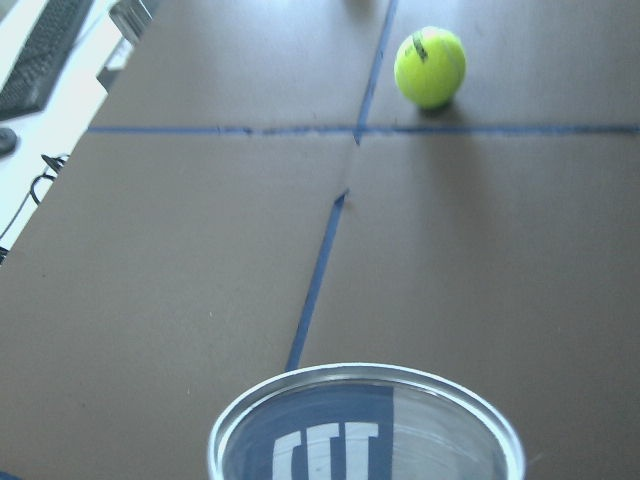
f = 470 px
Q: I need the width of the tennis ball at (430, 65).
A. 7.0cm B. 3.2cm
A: A
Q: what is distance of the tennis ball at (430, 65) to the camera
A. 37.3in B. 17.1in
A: B
